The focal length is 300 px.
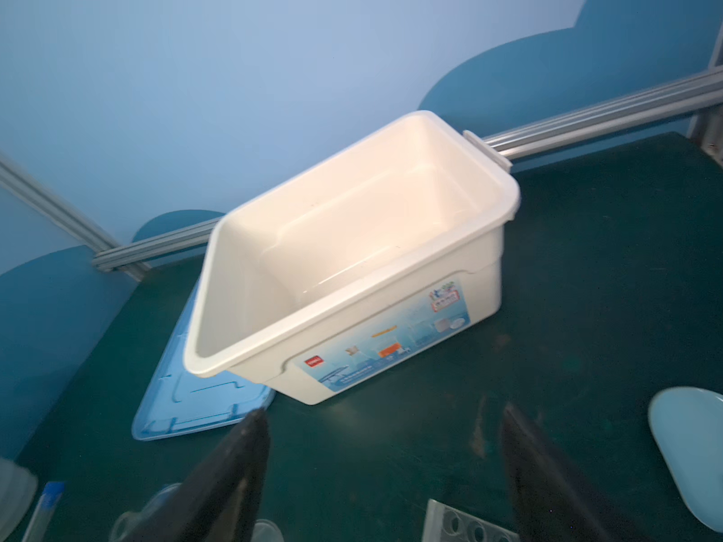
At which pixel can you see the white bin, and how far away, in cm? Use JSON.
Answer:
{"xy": [482, 290], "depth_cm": 31.5}

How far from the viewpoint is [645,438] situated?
0.256 metres

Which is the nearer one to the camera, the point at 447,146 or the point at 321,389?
the point at 447,146

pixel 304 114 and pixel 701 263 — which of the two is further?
pixel 304 114

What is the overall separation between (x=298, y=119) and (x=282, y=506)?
1.597ft

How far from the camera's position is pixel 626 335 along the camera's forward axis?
30.0cm

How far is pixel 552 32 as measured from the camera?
1.149ft

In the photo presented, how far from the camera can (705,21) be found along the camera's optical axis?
320 mm

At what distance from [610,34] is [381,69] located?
0.292 metres

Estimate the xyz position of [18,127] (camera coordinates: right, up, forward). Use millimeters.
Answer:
(-630, 249, 575)

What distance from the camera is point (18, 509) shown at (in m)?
0.498

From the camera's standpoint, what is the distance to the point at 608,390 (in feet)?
0.929

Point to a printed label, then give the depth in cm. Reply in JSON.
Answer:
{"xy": [383, 348], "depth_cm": 33.9}

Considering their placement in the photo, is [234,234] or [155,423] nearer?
[234,234]

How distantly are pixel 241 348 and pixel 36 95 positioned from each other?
2.040ft

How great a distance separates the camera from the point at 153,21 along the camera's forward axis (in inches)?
16.37

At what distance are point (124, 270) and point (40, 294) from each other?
0.514 ft

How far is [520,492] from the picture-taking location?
8.5 cm

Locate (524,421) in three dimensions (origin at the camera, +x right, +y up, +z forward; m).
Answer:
(0.045, -0.038, 0.084)
